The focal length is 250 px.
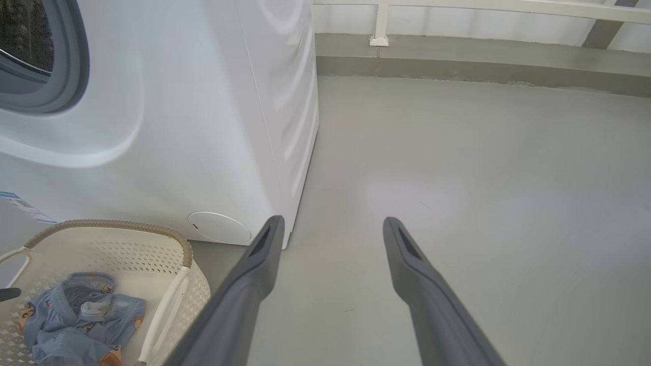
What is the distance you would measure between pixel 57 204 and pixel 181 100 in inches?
16.26

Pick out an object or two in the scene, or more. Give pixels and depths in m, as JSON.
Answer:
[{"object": "white rail", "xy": [378, 31], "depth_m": 0.854}]

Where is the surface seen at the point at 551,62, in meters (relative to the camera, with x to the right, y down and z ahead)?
(0.745, -0.405, 0.796)

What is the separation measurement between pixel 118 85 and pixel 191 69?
0.355 feet

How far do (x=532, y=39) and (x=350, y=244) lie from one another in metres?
1.120

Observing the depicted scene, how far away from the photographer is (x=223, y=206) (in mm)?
356

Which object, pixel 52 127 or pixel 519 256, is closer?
pixel 52 127

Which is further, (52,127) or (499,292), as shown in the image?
(499,292)

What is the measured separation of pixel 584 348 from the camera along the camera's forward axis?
32.6cm

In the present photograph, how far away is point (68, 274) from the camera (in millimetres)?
388

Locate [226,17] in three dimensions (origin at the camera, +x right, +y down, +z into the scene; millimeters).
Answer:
(-80, -133, 194)

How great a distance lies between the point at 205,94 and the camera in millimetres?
222

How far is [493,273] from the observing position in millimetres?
411

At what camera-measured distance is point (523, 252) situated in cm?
43.1

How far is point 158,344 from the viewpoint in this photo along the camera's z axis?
0.262 m

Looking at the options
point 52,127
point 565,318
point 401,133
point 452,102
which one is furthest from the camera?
point 452,102

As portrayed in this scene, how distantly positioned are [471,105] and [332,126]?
0.427 meters

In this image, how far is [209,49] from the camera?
0.191 m
